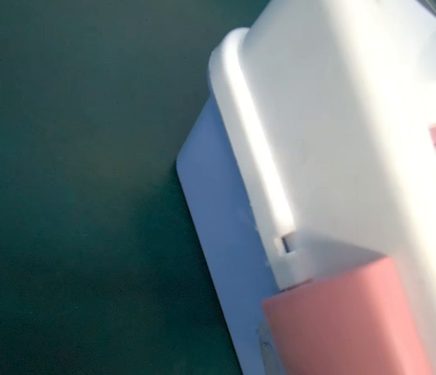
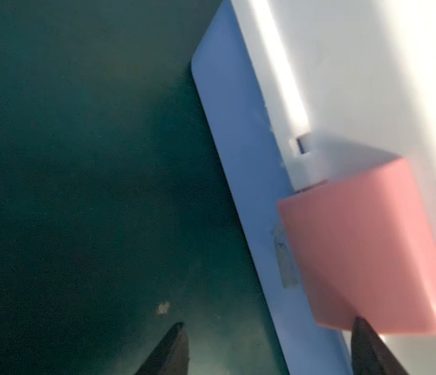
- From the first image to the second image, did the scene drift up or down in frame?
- up
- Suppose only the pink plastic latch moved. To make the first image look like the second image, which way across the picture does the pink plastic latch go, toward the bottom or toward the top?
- toward the top
